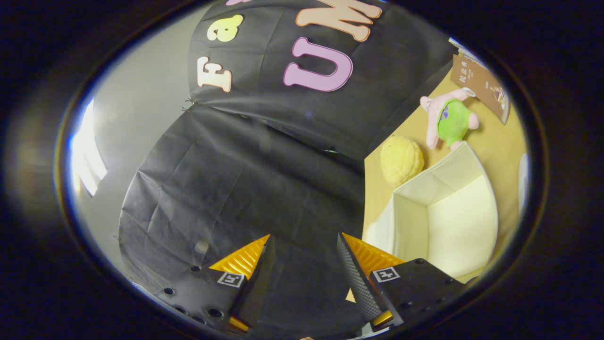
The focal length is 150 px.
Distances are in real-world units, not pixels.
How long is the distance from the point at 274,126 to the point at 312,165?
1.200 ft

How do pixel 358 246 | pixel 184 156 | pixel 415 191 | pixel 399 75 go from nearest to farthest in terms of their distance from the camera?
1. pixel 358 246
2. pixel 415 191
3. pixel 399 75
4. pixel 184 156

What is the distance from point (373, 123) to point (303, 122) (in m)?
0.395

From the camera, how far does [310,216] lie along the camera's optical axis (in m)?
0.720

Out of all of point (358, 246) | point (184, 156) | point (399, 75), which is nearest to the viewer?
point (358, 246)

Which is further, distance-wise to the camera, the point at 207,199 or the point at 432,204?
the point at 207,199

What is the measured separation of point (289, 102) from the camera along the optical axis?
2.457ft

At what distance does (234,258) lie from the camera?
87 millimetres

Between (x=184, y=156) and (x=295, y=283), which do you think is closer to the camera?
(x=295, y=283)

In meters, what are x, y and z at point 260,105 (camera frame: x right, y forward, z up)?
(-0.266, 0.802, 0.477)

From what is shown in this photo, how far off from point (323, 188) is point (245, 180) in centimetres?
41.5

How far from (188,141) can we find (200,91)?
46.6cm

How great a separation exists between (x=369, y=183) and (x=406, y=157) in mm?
309

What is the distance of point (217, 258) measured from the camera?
0.491 metres

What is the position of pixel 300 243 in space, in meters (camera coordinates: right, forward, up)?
(-0.022, 0.639, -0.353)

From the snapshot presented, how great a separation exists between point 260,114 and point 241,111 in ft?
0.473

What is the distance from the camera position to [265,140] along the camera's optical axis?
0.831 m

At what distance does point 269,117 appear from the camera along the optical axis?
0.867 meters

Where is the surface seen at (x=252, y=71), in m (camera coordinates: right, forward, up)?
(-0.279, 0.596, 0.631)

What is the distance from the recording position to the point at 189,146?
0.688m

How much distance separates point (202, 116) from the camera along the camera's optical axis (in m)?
0.803

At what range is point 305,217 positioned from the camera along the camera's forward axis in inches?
27.96
